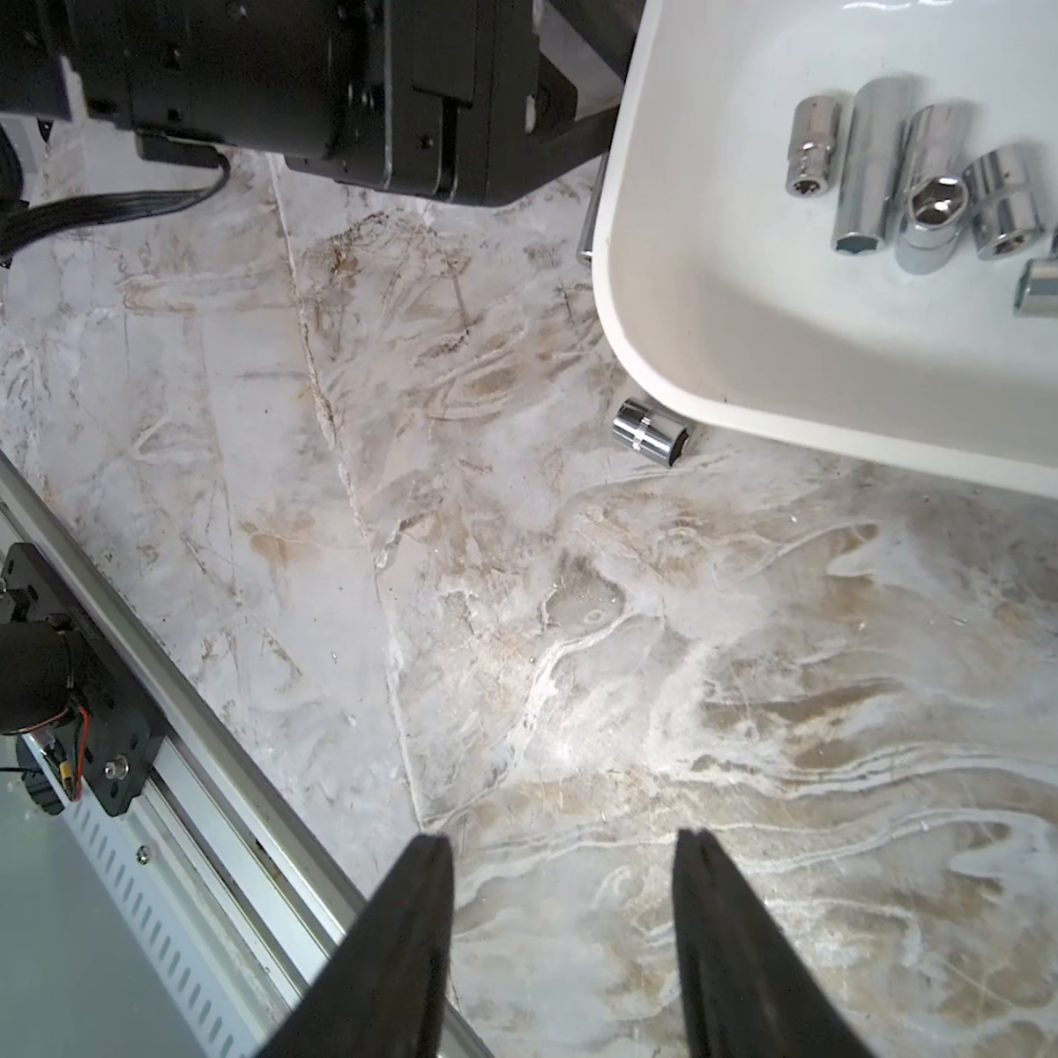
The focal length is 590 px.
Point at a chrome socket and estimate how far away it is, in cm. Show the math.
Pixel: (997, 178)
Endpoints: (987, 153), (1013, 252)
Apparent size = sqrt((1013 - 987)^2 + (252 - 153)^2) = 102 px
True size: about 3.1 cm
Depth = focal length * true size / apparent size = 590 * 3.1 / 102 = 17.9 cm
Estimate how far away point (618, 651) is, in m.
0.239
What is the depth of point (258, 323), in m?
0.337
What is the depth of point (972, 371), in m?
0.189
